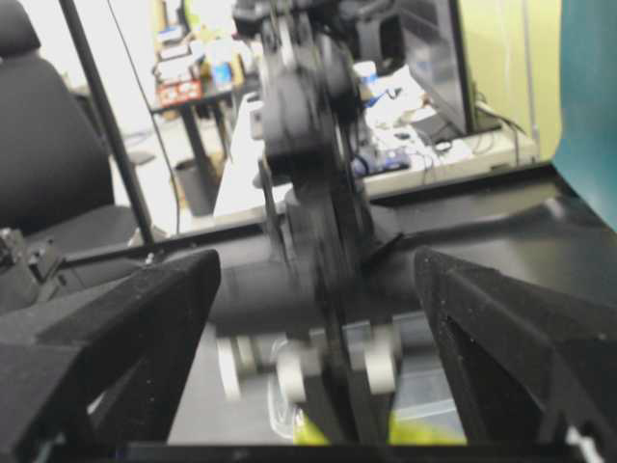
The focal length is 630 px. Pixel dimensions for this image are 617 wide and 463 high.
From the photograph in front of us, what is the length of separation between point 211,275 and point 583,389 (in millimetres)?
90

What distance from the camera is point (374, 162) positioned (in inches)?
45.17

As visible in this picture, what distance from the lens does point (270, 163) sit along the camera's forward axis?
1.051ft

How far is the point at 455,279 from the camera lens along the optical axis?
0.125 m

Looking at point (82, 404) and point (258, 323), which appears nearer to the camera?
point (82, 404)

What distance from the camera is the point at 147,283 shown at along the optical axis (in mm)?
114

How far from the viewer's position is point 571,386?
80 mm

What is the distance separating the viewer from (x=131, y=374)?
0.402 feet

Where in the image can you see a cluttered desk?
(414, 135)

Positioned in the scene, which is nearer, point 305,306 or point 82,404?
point 82,404

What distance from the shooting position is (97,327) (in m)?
0.090

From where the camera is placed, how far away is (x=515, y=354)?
9.8 centimetres

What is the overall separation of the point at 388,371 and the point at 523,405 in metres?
0.159

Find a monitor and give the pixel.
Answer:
(434, 58)

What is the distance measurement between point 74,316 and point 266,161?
0.773 feet

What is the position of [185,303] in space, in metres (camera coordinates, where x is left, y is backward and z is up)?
(0.024, -0.128, -0.013)

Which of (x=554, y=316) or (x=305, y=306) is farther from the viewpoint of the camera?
(x=305, y=306)

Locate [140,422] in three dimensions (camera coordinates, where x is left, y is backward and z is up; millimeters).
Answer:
(30, -116, -34)

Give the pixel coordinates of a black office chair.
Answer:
(39, 145)

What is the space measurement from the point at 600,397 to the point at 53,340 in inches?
2.78
